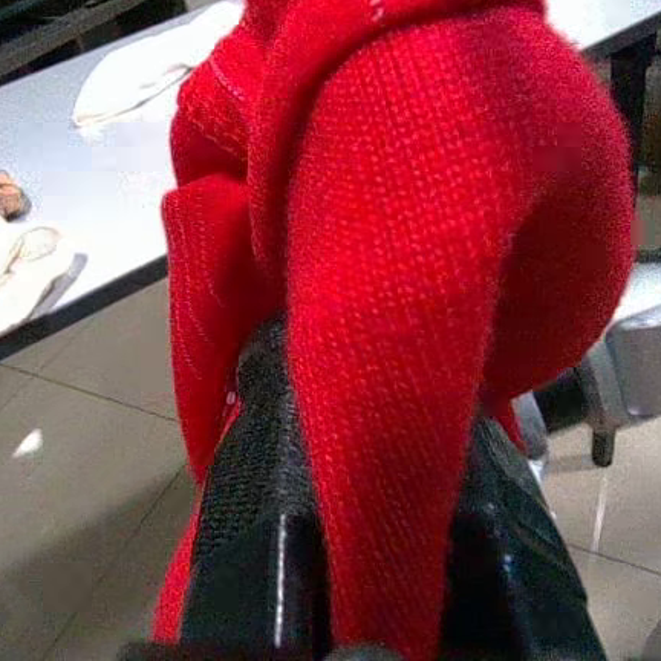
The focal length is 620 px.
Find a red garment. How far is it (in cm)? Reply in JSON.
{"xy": [401, 159], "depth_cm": 5.0}
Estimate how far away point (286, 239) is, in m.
0.065
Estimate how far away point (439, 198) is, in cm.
4.9
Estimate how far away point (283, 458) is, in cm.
6.1
